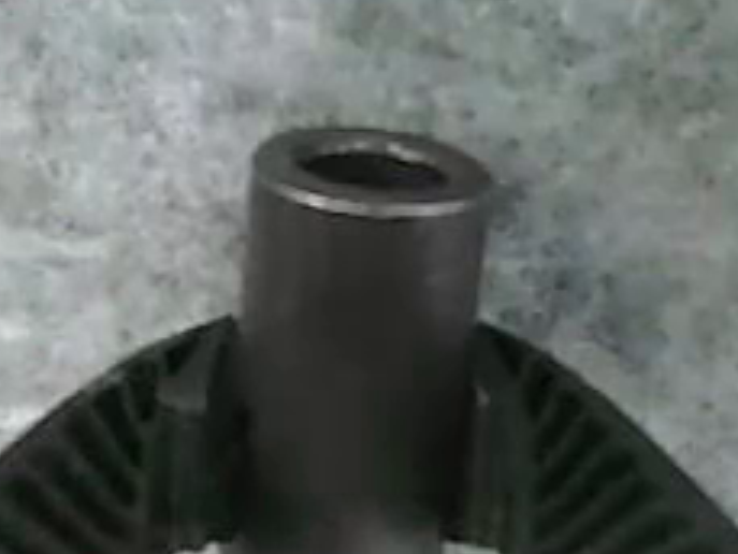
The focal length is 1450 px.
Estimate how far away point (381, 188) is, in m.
0.118
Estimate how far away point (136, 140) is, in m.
0.126
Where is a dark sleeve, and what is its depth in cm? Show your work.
Position in the image: (356, 323)
Edge pixels: (238, 363), (472, 386)
Size in the image = sqrt((472 - 238)^2 + (386 - 363)^2) = 235 px
True size ≈ 1.8 cm
Distance = focal length * true size / size in the image = 1450 * 1.8 / 235 = 11.1 cm
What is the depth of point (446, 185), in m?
0.111
